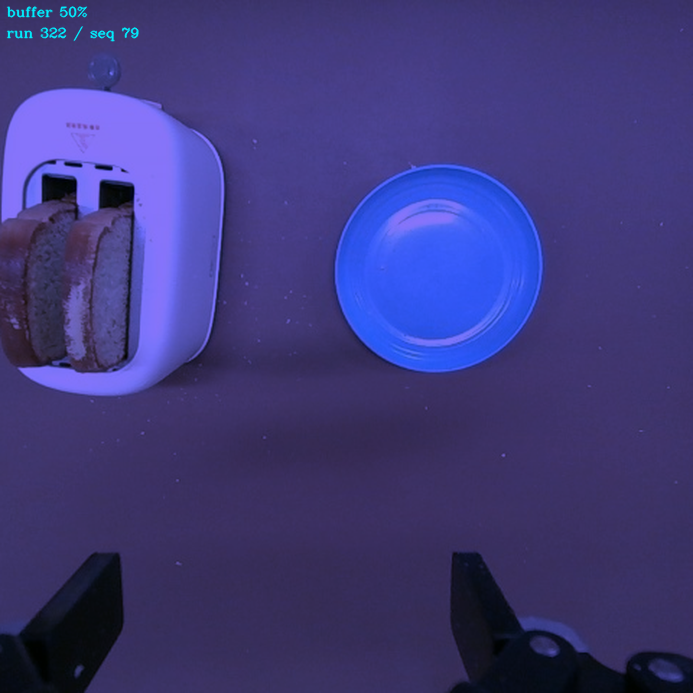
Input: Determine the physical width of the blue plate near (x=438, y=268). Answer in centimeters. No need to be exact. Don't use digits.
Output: twenty centimetres
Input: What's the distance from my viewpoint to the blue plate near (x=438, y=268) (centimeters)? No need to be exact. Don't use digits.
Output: fifty-five centimetres
